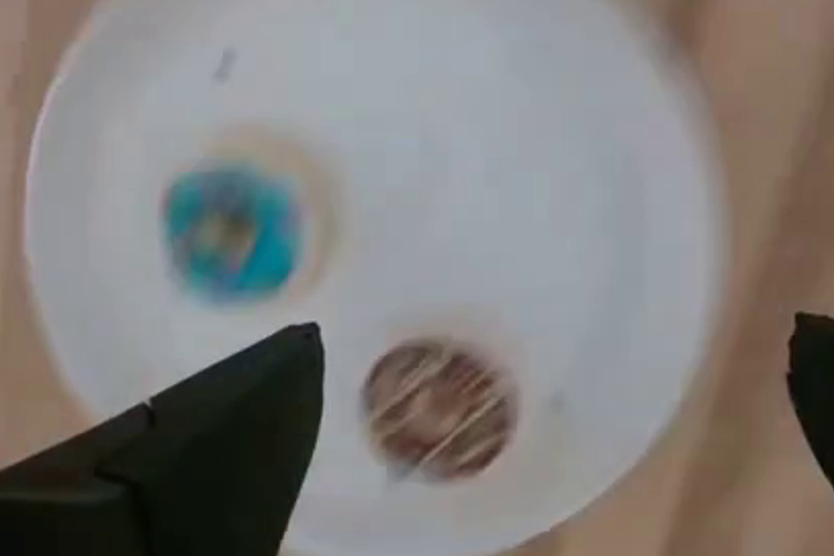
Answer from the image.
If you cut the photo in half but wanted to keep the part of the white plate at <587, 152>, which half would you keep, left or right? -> right
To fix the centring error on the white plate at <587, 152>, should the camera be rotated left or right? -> right
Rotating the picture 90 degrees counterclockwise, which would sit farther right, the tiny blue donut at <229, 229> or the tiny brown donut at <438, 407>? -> the tiny brown donut
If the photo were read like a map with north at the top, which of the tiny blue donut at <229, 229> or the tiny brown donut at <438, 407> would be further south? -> the tiny brown donut
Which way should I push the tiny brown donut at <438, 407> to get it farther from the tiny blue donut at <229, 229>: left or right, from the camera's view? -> right
